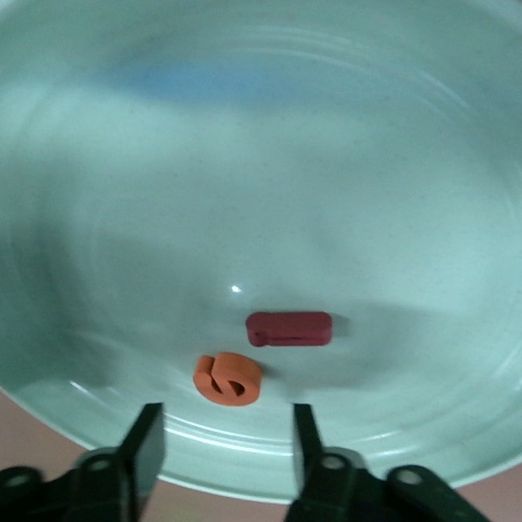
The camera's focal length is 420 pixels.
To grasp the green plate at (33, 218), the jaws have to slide left.
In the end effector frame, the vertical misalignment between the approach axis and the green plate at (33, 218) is eight centimetres up.
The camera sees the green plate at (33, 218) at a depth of twelve centimetres.
